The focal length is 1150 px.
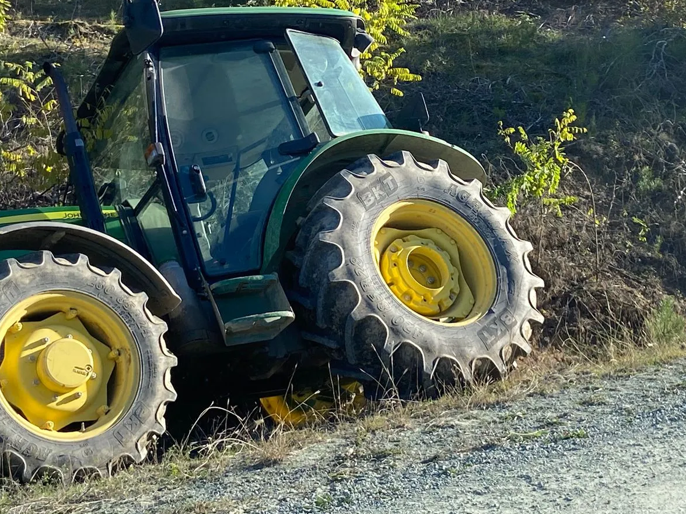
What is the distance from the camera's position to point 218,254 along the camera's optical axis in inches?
243

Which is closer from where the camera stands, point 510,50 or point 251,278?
point 251,278

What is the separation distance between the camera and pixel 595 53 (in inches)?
479

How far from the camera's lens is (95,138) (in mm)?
7151

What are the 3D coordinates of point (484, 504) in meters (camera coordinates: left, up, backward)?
(-0.55, -0.95, -4.46)

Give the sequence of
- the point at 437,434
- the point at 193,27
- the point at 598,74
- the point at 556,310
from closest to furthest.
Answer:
the point at 437,434
the point at 193,27
the point at 556,310
the point at 598,74

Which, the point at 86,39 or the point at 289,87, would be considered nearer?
the point at 289,87

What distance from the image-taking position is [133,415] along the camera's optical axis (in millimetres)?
5372

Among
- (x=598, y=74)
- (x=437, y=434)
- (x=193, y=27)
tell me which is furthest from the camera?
(x=598, y=74)

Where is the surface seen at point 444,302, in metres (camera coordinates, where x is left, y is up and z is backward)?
(-0.57, -0.26, -6.51)

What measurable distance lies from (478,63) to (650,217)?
3003 mm

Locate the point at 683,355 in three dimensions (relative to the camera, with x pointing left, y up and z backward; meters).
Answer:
(-2.13, -0.62, -7.12)

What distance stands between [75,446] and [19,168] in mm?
4362

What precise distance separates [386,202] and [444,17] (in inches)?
322

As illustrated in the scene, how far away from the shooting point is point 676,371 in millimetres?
6558

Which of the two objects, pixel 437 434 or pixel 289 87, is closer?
pixel 437 434

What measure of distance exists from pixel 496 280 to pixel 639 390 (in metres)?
1.00

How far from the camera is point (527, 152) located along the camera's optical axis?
381 inches

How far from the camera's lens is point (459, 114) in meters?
11.2

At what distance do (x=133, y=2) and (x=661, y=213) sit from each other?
592 centimetres

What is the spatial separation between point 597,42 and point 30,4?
703 centimetres

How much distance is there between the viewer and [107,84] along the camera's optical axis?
702cm

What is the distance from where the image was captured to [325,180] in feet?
21.6
